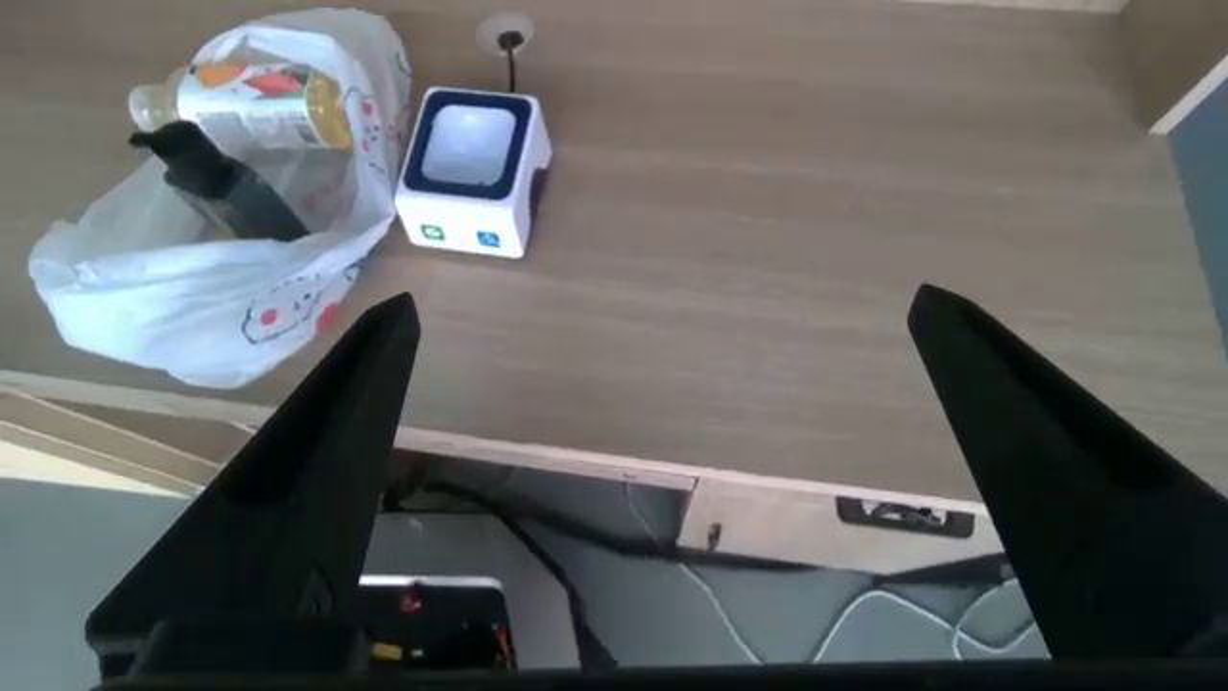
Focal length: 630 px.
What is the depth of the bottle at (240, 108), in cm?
50.9
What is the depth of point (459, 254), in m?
0.491
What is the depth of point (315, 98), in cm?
51.0
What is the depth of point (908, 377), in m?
0.441
